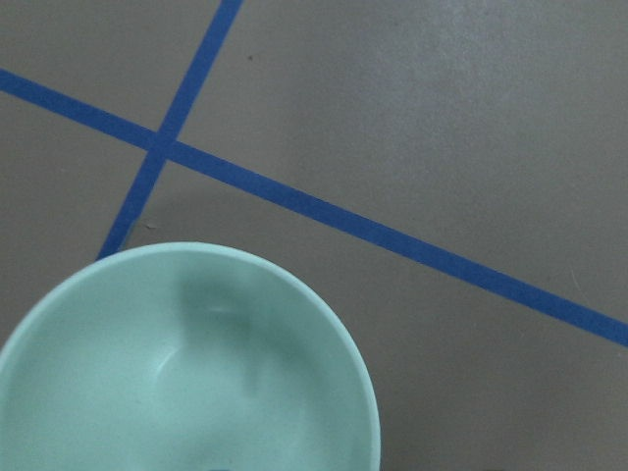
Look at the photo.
the point at (117, 90) depth (from camera) (cm) ... 22
the point at (119, 357) depth (cm) ... 19
the point at (84, 155) / the point at (517, 343) distance (cm) ... 22
3D dist the point at (117, 90) to the point at (30, 333) (cm) ... 12
distance camera to the point at (597, 418) (cm) ... 20
